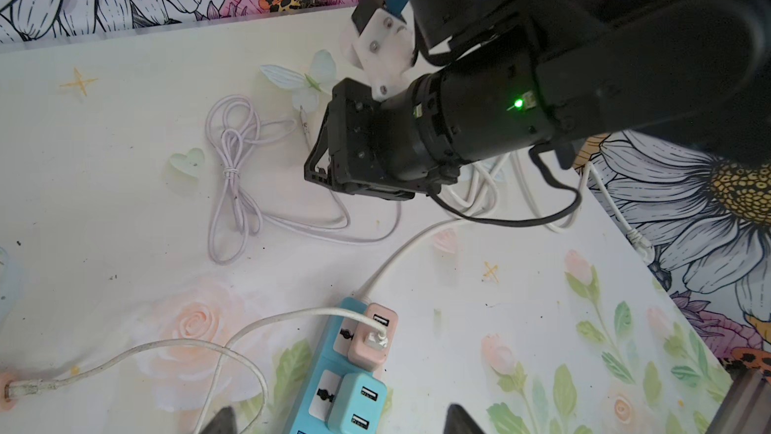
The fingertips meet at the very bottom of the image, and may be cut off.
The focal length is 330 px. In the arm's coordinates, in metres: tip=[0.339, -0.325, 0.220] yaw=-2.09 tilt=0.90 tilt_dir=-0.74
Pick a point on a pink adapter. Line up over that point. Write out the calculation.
Pink adapter: at (370, 333)
Where the gripper would land: (277, 403)
Error right in the image ≈ 0.055 m
Error up in the image ≈ 0.045 m
Image right, in the arm's axes = (cos(yaw), sin(yaw)) = (cos(-2.09), sin(-2.09)) = (-0.496, -0.868)
Image up, in the arm's axes = (-sin(yaw), cos(yaw)) = (0.868, -0.496)
Move = error right × image right + error up × image up = 0.055 × (-0.496, -0.868) + 0.045 × (0.868, -0.496) = (0.012, -0.070) m
Goal = tip + move = (0.339, -0.325) + (0.012, -0.070) = (0.351, -0.395) m
Distance to move = √(0.012² + (-0.070)²) = 0.071 m
Lined up before moving (within 0.02 m)? 0.071 ≥ 0.02, so no
